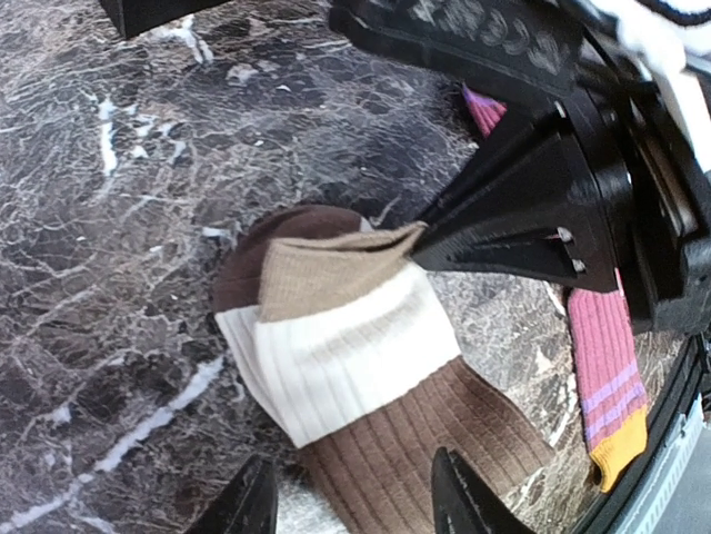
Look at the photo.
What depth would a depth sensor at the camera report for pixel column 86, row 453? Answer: ~107 millimeters
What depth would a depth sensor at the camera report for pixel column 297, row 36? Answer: ~182 millimeters
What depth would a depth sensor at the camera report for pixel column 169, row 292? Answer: ~134 millimeters
